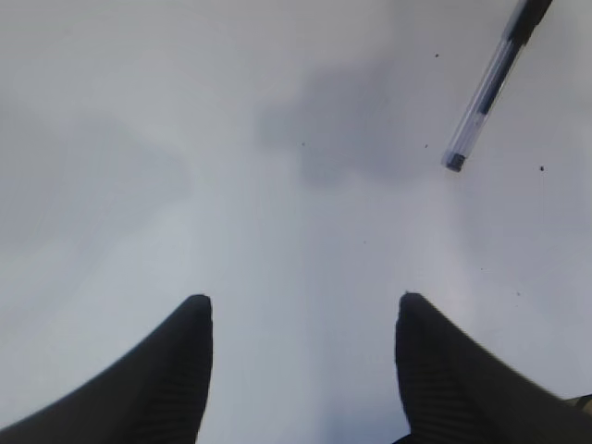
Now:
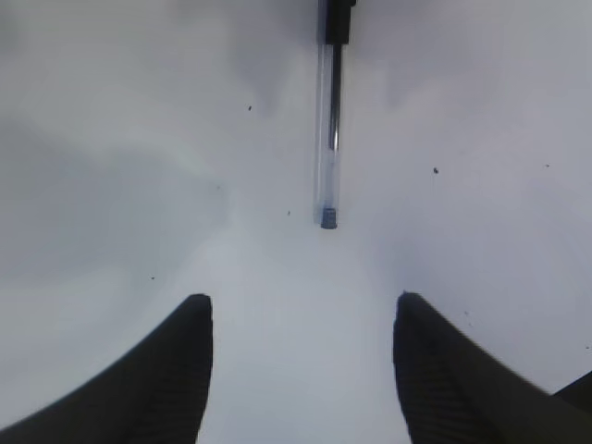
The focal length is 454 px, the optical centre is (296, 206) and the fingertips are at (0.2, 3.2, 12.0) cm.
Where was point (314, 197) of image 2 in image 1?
[451, 143]
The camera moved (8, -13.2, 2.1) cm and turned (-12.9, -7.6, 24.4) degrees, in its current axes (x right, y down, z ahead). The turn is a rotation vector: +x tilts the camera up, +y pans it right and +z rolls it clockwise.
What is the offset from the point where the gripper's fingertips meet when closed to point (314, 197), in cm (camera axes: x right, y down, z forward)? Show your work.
Match in image 1: (451, 143)
Lens distortion: small
Corrected for the turn = (451, 143) rotated by (12.9, 7.6, -24.4) degrees = (466, -52)
Shift in y = -52 - 197 = -249 px
Pixels from centre = -52 - 206 = -258 px
Depth = (focal length * move down - pixels from centre * move ahead) / shift = (454 * (-13.2) - (-258) * 2.1) / (-249) = (-5992.8 - (-541.8)) / (-249) = -5451 / (-249) = 21.9 cm
Right of the camera = (x - centre x) * depth / focal length = (314 - 296) * 21.9 / 454 = 0.9 cm
Down from the camera = (y - centre y) * depth / focal length = (197 - 206) * 21.9 / 454 = -0.4 cm
Offset = (right, down, depth) - fingertips = (0.9, -0.4, 21.9) - (0.2, 3.2, 12.0) = (0.7, -3.6, 9.9) cm
Between the fingers? no
